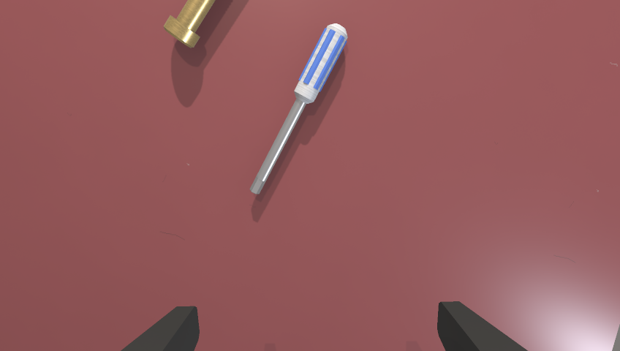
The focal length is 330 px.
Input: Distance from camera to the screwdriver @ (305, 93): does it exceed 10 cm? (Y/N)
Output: Y
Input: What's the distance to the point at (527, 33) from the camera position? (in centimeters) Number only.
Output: 20.2
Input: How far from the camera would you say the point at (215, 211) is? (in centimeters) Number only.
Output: 22.4
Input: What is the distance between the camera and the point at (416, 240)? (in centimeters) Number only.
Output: 22.9
